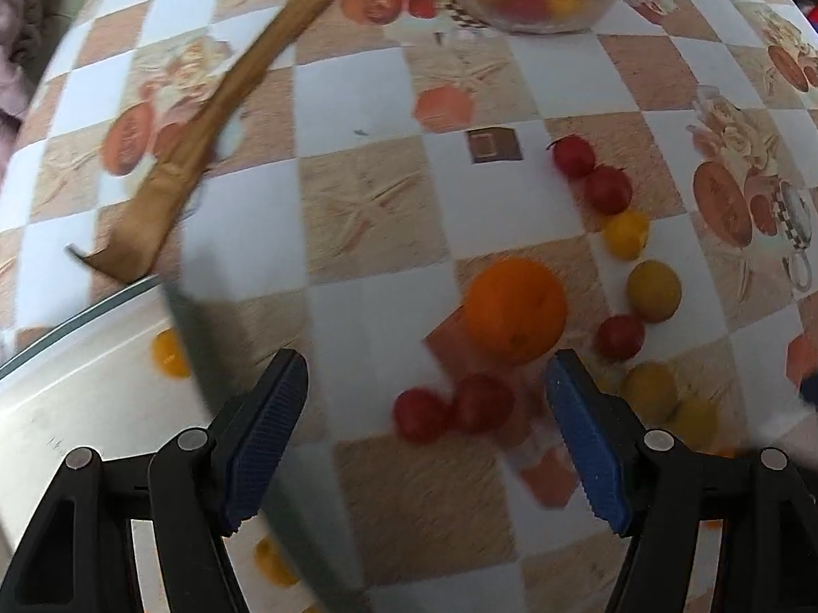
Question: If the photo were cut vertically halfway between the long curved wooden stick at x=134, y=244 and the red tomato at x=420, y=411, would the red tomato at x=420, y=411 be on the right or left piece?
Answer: right

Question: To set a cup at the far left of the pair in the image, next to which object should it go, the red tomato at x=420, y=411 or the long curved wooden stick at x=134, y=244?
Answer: the long curved wooden stick

